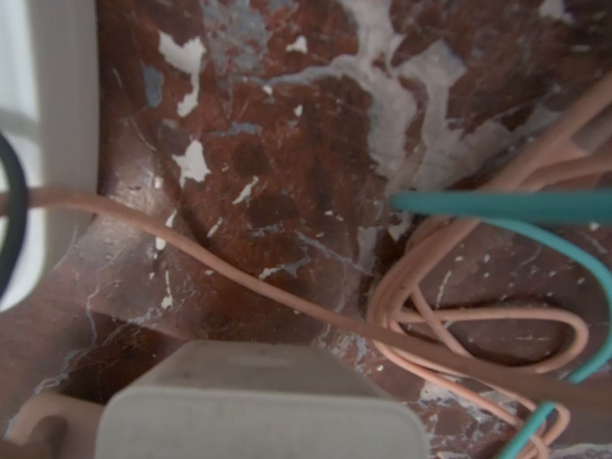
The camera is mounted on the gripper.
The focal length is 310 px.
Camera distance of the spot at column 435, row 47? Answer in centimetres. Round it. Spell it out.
nine centimetres

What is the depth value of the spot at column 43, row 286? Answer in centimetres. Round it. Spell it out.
nine centimetres

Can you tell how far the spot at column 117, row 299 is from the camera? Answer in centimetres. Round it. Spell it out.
ten centimetres

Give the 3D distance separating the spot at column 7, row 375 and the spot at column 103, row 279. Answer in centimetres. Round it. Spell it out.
six centimetres

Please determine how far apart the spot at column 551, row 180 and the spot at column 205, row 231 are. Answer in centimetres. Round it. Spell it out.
nine centimetres

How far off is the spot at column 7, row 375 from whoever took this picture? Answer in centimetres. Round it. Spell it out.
ten centimetres

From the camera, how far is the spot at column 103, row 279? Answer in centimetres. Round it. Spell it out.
nine centimetres

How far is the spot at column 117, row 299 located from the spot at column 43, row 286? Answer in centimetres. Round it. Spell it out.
two centimetres

